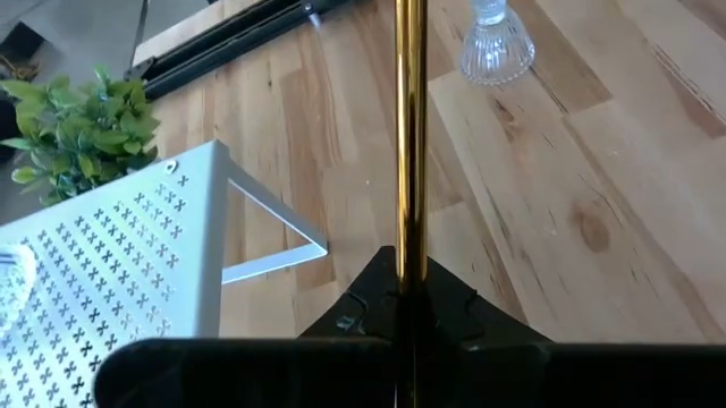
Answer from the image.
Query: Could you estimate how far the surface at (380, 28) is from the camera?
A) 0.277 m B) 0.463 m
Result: B) 0.463 m
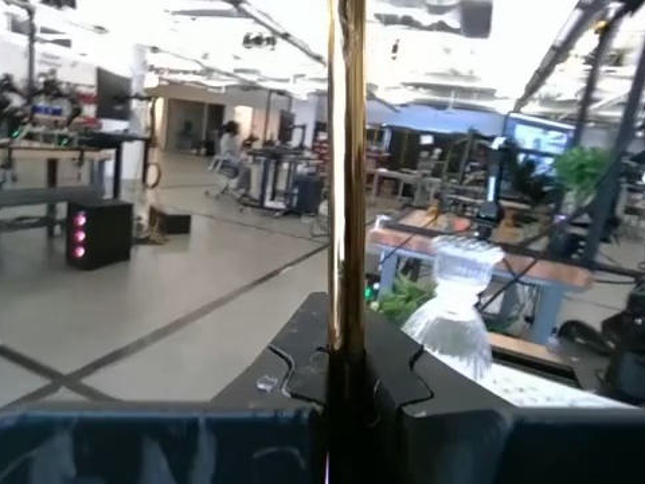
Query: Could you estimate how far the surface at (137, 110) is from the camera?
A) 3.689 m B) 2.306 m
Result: A) 3.689 m
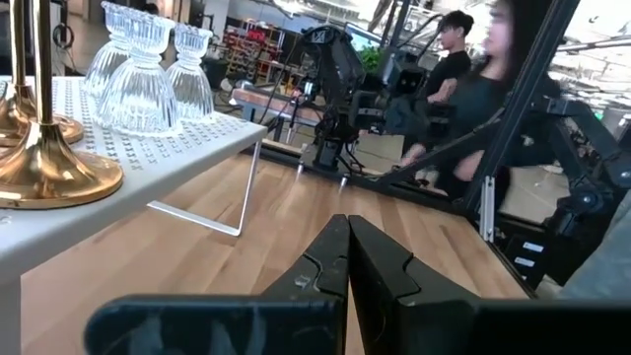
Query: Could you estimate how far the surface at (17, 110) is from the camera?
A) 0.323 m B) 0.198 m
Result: B) 0.198 m
